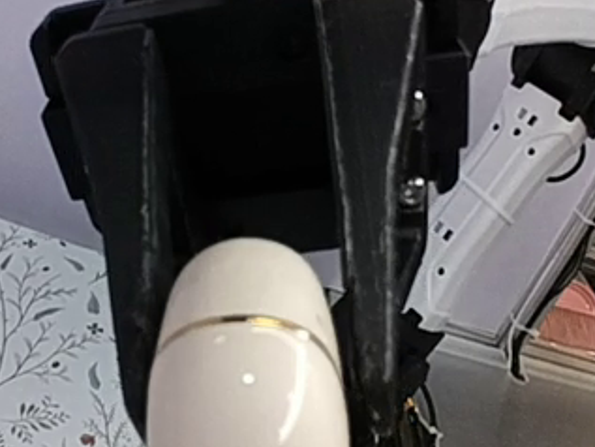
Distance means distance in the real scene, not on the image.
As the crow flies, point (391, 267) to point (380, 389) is 1.8 centimeters.
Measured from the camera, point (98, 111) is 11.1 centimeters away.
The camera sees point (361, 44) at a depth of 11.4 centimeters.
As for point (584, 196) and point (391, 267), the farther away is point (584, 196).
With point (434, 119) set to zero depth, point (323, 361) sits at -9.3 centimeters.
